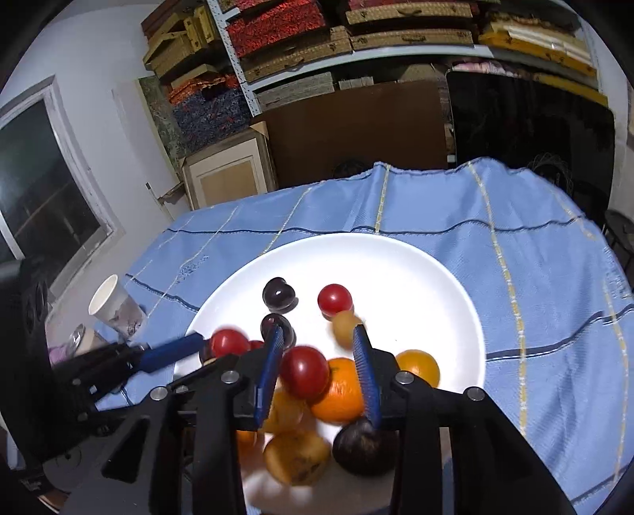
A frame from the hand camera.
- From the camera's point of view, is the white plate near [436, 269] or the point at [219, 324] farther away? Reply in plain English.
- Between the point at [219, 324] and the white plate near [436, 269], the more distant from the lens is the point at [219, 324].
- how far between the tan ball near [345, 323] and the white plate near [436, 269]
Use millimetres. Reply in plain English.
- The Euclidean distance from the tan ball near [345, 323] to the white plate near [436, 269] measures 90 mm.
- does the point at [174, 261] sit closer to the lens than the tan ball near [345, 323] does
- no
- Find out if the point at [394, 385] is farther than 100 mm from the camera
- no
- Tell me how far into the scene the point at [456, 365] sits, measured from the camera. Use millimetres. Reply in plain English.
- Seen from the camera, the point at [456, 365] lies at a depth of 142 mm.
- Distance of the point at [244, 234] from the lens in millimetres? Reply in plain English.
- The camera is separated from the point at [244, 234] by 400 mm.
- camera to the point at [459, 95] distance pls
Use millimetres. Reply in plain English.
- In this image, the depth of the point at [459, 95] is roughly 639 mm.
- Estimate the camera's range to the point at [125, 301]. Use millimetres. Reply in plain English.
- The distance from the camera to the point at [125, 301] is 266 mm.
